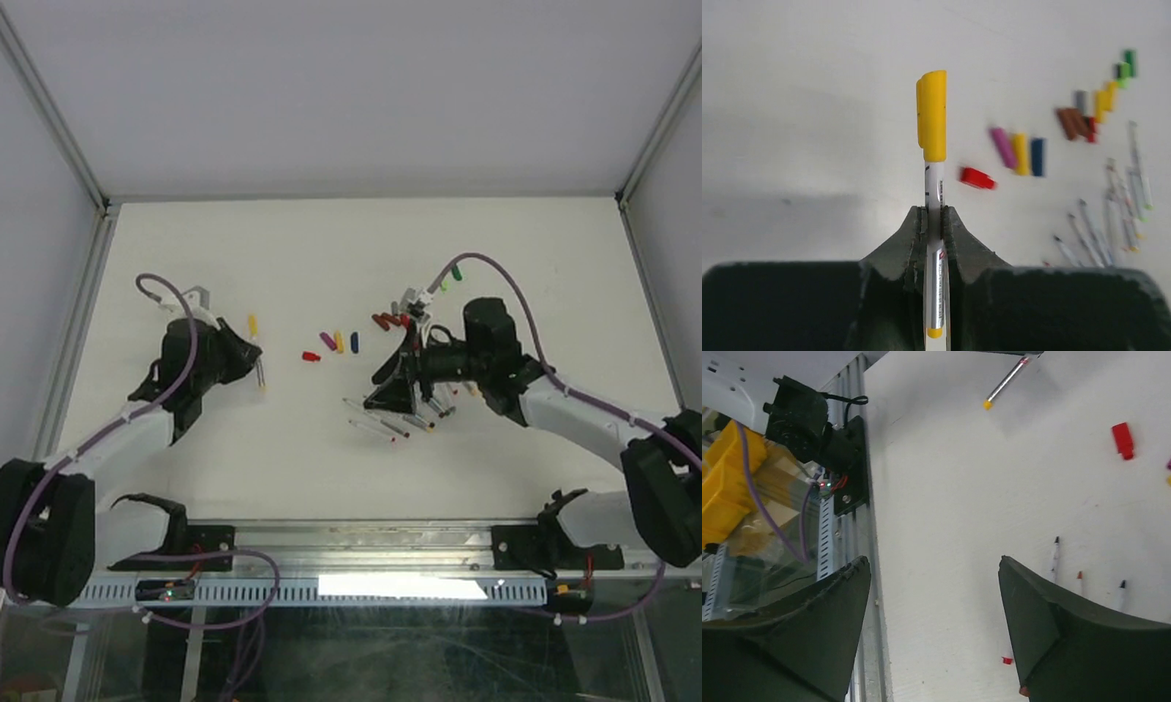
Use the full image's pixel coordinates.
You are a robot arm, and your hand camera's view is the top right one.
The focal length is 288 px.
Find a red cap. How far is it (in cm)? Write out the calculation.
Location: (977, 178)
Opposite edges: (959, 172), (997, 186)
Size in pixels = √((997 - 959)² + (186 - 172)²) = 40 px
Actual size ≈ 3.7 cm
Depth = focal length × actual size / size in pixels = 288 × 3.7 / 40 = 26.6 cm
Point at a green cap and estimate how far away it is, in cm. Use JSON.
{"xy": [1128, 61], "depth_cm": 41.7}
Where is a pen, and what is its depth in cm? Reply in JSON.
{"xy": [935, 186], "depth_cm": 13.8}
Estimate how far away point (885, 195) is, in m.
0.213
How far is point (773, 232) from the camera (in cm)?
17.3
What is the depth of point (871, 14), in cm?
21.3
